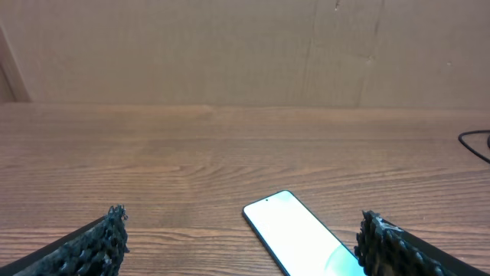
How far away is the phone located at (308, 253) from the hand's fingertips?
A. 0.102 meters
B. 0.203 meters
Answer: B
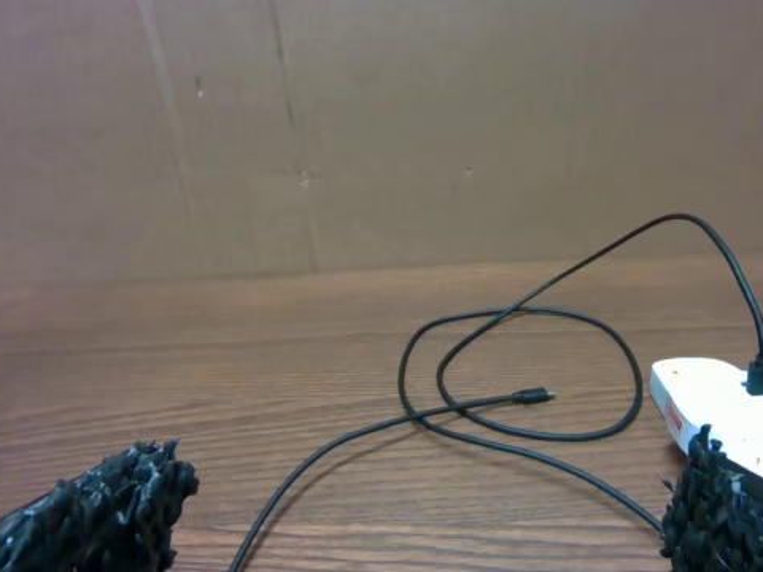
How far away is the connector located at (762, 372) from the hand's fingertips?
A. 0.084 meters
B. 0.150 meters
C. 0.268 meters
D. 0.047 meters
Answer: C
